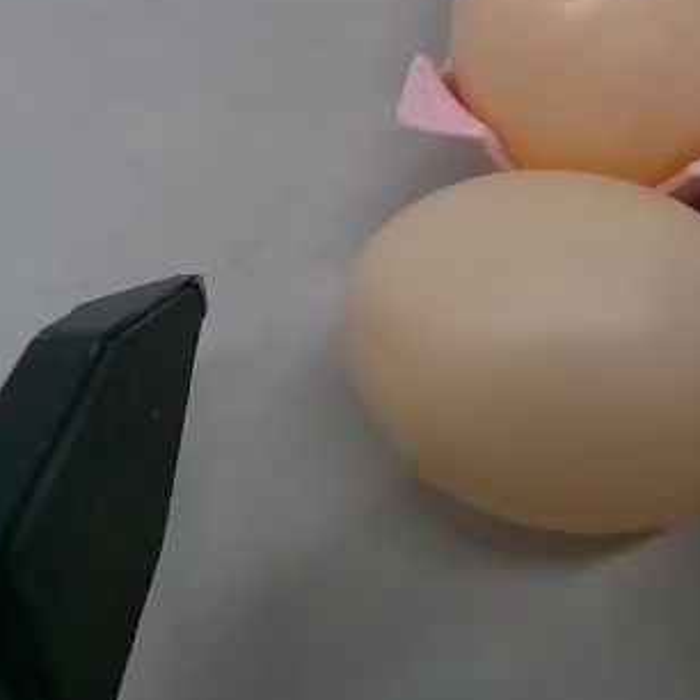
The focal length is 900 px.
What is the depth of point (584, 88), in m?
0.097
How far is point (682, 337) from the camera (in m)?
0.083
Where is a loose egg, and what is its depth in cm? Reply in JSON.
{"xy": [568, 346], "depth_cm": 8.1}
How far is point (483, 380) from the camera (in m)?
0.083
